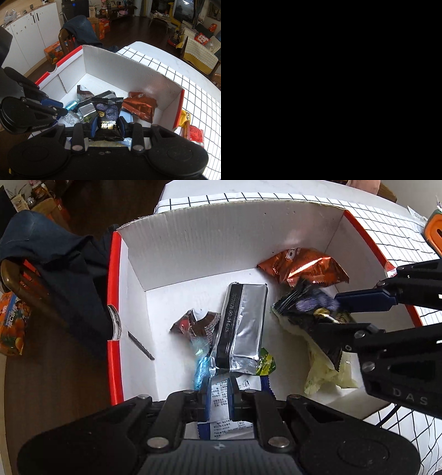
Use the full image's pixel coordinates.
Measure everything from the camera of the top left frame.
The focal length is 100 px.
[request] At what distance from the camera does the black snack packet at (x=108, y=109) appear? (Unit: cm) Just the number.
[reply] 14.1
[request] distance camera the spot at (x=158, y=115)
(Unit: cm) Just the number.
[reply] 24.9
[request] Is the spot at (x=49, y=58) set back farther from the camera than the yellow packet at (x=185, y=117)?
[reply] Yes.
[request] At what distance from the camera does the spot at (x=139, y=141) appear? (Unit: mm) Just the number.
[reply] 64
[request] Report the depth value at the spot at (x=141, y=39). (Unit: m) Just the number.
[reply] 1.888
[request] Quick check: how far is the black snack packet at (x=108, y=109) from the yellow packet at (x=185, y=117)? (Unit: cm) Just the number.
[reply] 22.8
